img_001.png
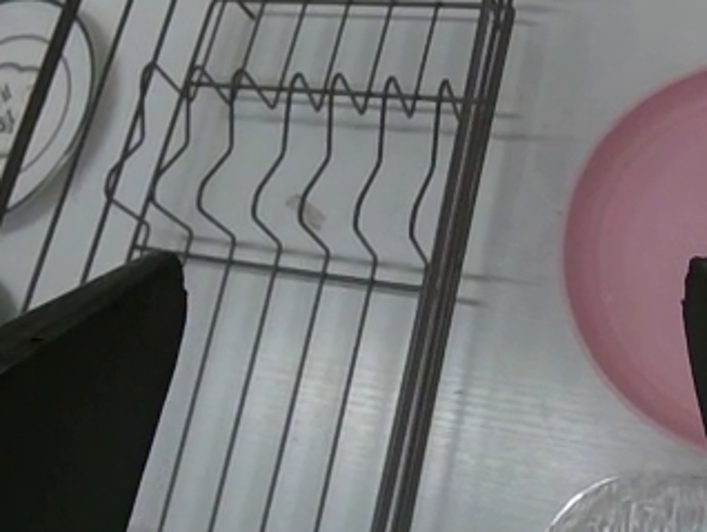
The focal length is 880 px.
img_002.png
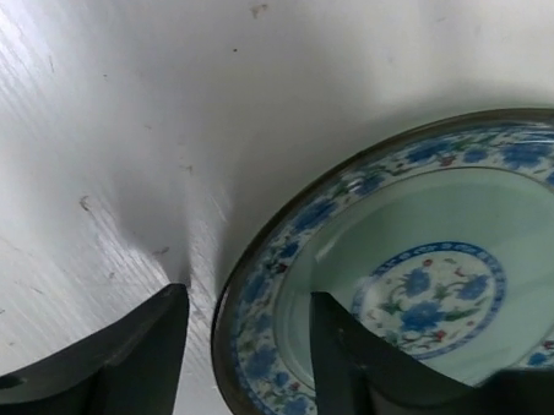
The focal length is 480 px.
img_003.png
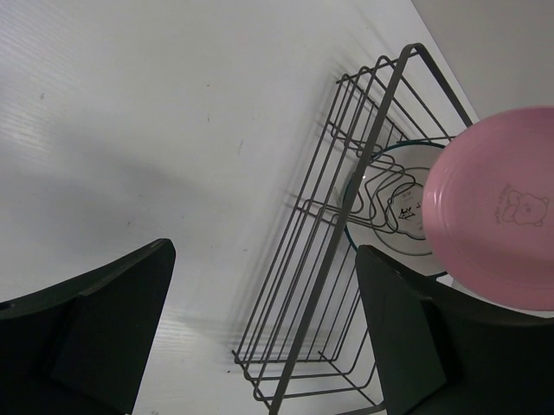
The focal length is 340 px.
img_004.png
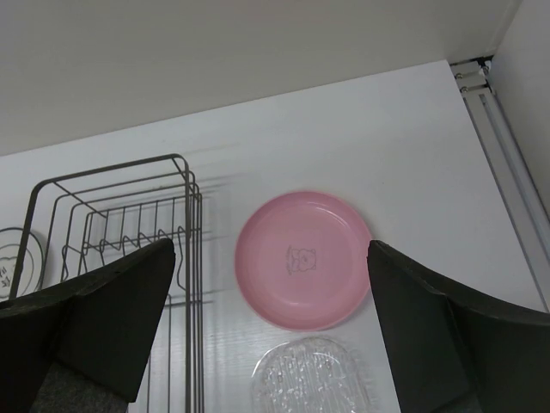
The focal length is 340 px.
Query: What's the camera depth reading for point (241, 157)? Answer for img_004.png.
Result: approximately 57.9 centimetres
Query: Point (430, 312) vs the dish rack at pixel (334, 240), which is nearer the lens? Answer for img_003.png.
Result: point (430, 312)
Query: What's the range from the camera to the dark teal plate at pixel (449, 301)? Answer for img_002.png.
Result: approximately 16.7 centimetres
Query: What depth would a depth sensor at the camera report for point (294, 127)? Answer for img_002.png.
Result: approximately 12.9 centimetres
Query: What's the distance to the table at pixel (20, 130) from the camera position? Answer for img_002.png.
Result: approximately 12.1 centimetres
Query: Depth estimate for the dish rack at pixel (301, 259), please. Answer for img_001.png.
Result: approximately 52.3 centimetres
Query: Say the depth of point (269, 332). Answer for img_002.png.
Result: approximately 15.8 centimetres
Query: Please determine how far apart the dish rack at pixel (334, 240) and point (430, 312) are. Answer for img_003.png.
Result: approximately 24.1 centimetres
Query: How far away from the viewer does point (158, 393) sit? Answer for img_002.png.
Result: approximately 11.0 centimetres
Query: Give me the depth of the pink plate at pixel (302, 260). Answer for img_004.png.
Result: approximately 48.9 centimetres
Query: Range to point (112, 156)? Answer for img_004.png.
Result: approximately 63.8 centimetres
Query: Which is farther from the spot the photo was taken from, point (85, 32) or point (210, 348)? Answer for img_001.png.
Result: point (85, 32)
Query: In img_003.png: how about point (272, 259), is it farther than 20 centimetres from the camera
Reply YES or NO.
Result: YES
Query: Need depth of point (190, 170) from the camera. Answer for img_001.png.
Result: approximately 57.4 centimetres
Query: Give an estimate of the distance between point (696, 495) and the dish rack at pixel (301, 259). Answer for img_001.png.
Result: approximately 25.0 centimetres
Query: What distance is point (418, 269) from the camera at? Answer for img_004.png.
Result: approximately 10.6 centimetres
